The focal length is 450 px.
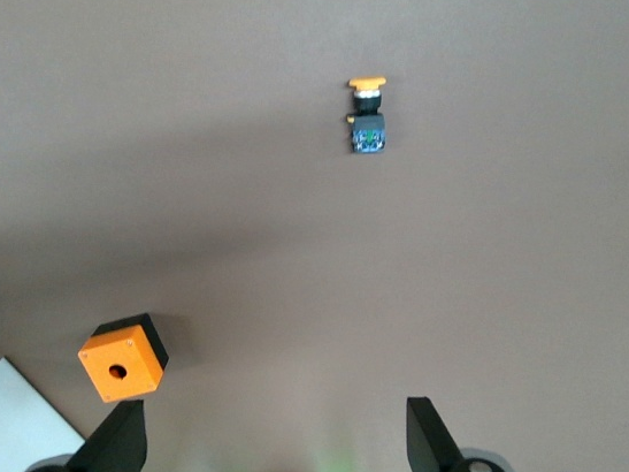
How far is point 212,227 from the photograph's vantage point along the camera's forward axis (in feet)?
1.770

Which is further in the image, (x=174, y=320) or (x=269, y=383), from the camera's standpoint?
(x=269, y=383)

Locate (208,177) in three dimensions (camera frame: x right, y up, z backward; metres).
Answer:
(-0.124, 0.068, -0.519)

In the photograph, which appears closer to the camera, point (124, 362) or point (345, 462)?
point (124, 362)

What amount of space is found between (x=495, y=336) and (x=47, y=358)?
61.1 cm

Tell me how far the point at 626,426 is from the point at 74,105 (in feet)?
2.882

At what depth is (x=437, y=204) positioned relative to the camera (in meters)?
0.543

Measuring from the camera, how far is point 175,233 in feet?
1.770

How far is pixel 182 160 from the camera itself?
0.511 meters

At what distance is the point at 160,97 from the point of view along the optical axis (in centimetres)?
48.7

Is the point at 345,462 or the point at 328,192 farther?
the point at 345,462

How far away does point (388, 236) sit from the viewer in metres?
0.554

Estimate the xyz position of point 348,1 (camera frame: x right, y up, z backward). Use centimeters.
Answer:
(3.6, 24.3, -46.4)

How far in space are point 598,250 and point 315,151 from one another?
15.17 inches

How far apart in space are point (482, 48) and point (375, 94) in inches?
5.05

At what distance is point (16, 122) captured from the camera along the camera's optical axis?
1.600 ft

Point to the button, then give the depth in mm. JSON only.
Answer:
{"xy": [368, 115], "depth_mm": 486}

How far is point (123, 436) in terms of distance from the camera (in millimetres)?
130
